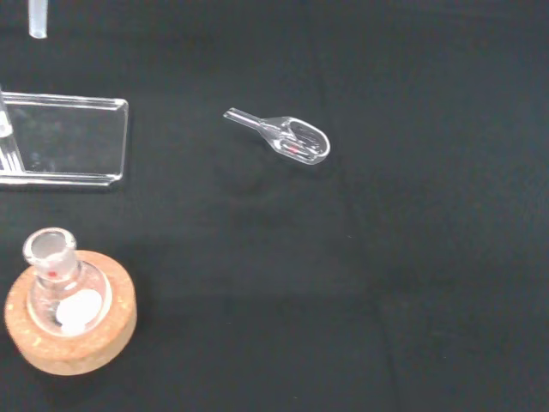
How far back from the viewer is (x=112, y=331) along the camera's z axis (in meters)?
0.339

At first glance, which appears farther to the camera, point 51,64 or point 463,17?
point 463,17

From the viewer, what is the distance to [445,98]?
59.6 cm

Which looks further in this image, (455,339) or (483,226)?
(483,226)

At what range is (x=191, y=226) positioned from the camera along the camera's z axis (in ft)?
1.418

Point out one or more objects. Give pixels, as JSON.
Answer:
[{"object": "little clear glass scoop", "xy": [290, 139]}]

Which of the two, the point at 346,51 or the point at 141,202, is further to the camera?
the point at 346,51

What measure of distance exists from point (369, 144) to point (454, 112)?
12.5cm

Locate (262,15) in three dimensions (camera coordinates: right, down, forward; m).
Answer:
(-0.017, -0.227, 0.626)

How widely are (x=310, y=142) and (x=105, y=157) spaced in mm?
188

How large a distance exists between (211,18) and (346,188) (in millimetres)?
269

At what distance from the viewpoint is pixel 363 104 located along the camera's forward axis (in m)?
0.564

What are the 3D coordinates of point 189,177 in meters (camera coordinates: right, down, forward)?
(-0.077, -0.026, 0.462)

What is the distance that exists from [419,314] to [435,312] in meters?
0.014

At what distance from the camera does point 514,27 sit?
28.18 inches

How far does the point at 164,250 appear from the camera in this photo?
414mm

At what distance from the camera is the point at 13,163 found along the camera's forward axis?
1.430ft

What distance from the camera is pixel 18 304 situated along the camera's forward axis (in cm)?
33.1
